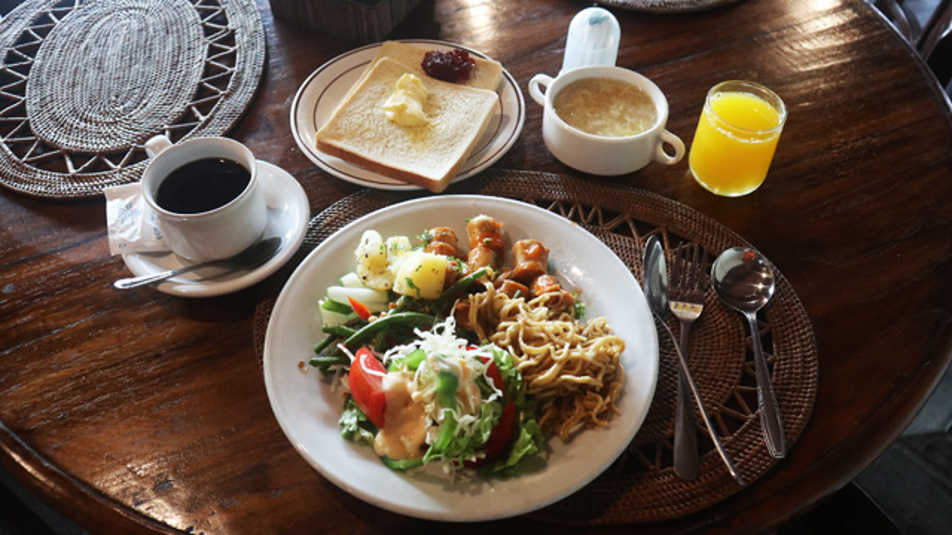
(1) What depth does the camera see the stainless steel fork seen at [686, 315] at? (in cm) No need to be exact.
Solution: Around 58cm.
(2) How far from the camera would you say the slice of toast seen at [408, 143] is? (in cm) No need to be exact.
Solution: Around 70cm.
(3) does the white saucer seen at [348, 75] sit closer to the lens than the woven placemat seen at [710, 344] does
Solution: Nope.
(4) farther from camera: point [850, 277] or the white dinner plate seen at [427, 482]?
Solution: Point [850, 277].
